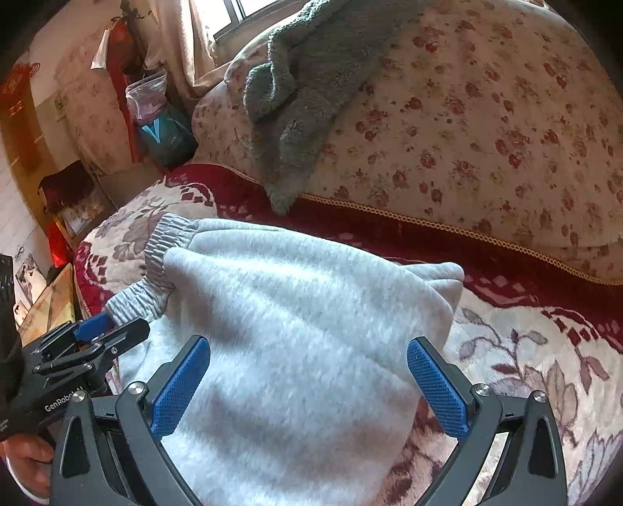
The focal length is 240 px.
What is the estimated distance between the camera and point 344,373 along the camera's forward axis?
0.358ft

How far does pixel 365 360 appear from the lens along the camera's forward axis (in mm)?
115

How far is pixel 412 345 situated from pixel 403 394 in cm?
3.4

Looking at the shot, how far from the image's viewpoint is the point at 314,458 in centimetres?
9.2

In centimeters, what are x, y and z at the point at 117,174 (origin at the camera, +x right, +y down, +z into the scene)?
(-112.3, -54.6, 99.0)

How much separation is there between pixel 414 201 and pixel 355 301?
0.286 meters

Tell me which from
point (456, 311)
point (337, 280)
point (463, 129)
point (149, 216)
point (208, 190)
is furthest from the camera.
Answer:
point (208, 190)

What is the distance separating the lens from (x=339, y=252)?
15.4cm

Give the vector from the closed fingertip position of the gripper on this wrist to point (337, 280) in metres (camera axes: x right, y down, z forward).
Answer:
(0.017, -0.029, 0.013)

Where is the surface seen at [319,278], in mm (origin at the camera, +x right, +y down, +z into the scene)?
(7, 7, 142)

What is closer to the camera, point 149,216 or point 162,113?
point 149,216

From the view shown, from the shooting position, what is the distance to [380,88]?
1.065 feet

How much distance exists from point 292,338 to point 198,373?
50 millimetres

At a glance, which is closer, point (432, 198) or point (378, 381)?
point (378, 381)

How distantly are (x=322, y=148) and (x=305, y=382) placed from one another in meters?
0.429

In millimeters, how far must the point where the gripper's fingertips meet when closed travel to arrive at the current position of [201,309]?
70

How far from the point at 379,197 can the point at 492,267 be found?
0.717 feet

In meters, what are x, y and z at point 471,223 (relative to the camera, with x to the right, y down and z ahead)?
(0.249, -0.067, 0.298)

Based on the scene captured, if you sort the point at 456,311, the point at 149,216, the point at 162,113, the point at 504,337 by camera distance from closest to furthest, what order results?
the point at 504,337 < the point at 456,311 < the point at 149,216 < the point at 162,113

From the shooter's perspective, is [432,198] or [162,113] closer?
[432,198]

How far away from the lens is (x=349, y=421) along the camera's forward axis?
9.9cm

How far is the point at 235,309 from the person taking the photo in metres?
0.126

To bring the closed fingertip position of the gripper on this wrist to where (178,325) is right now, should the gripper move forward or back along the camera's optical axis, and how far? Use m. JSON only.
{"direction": "forward", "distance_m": 0.038}

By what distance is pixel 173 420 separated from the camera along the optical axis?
0.064 m

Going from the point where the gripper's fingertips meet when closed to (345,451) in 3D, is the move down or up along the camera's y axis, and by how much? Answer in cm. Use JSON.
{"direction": "down", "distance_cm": 5.8}

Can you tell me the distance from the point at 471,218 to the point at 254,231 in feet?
1.038

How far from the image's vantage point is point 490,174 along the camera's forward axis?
26.1 cm
